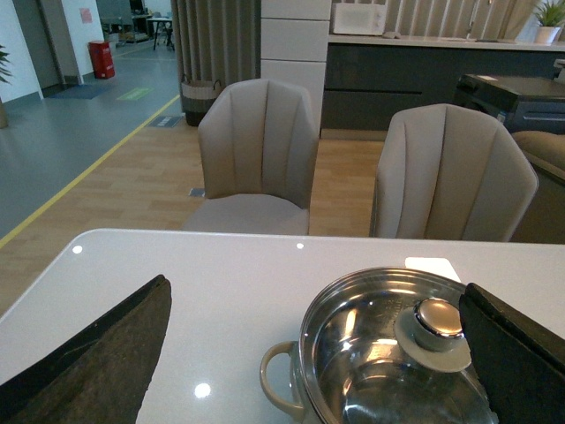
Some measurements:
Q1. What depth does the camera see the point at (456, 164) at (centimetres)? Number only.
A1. 110.4

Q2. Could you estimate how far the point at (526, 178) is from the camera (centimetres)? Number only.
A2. 102.3

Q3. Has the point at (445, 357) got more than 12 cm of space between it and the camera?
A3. yep

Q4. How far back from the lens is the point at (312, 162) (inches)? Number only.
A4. 53.1

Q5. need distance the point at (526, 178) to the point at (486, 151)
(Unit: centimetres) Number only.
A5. 13.5

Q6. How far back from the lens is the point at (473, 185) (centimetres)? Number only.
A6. 110.7

